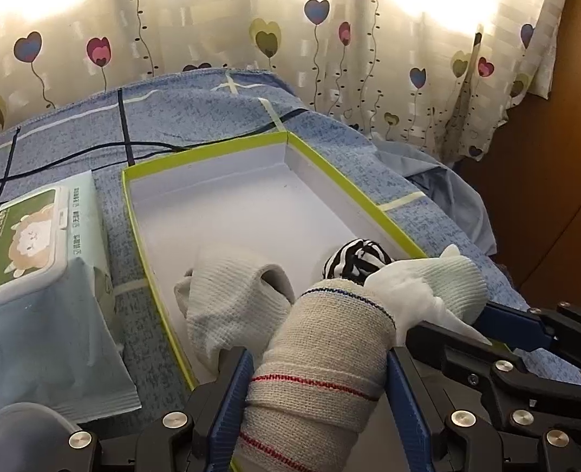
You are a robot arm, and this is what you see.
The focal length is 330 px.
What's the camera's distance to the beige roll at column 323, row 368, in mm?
98 millimeters
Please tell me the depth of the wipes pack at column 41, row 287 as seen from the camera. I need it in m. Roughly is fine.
0.12 meters
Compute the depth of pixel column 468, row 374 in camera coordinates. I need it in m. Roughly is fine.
0.11 meters
